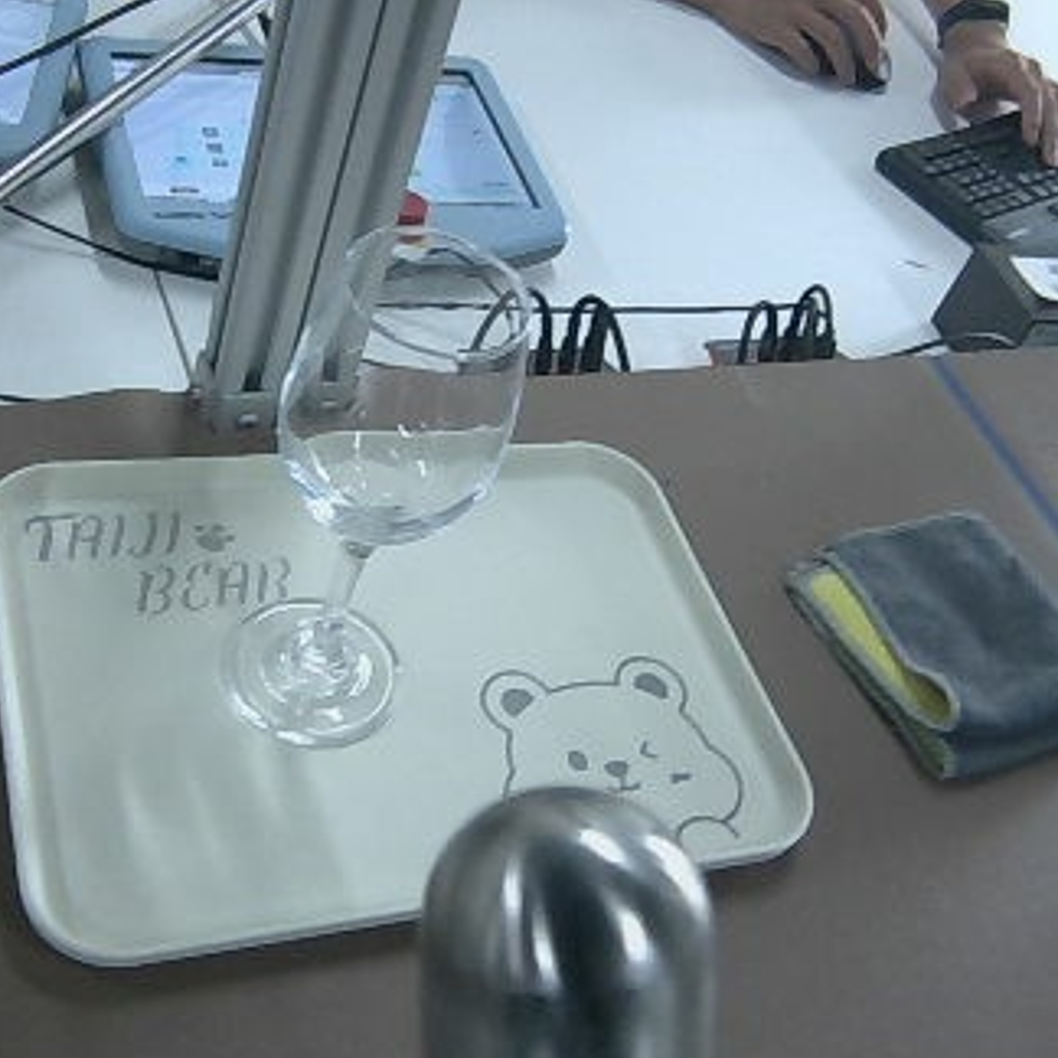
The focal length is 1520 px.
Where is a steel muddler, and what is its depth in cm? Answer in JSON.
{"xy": [569, 991], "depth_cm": 13.4}
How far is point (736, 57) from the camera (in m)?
1.311
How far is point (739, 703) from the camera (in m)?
0.641
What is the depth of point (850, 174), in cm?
121.7
